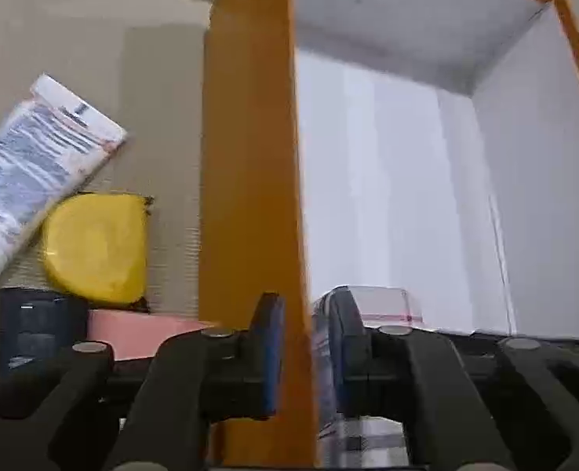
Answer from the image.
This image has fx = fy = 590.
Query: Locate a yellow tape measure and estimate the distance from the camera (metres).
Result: (x=96, y=247), 0.253 meters
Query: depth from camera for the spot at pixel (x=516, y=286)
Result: Roughly 0.367 meters.
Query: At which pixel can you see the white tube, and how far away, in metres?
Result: (x=22, y=177), 0.246 meters
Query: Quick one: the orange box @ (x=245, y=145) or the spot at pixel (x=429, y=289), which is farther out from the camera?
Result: That would be the spot at pixel (x=429, y=289).
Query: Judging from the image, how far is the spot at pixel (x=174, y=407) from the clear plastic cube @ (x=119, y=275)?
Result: I can't spot any clear plastic cube.
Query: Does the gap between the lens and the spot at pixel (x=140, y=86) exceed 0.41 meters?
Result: Nope.
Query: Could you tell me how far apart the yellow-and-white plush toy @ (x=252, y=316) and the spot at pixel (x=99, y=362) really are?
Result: There isn't a yellow-and-white plush toy in this view.
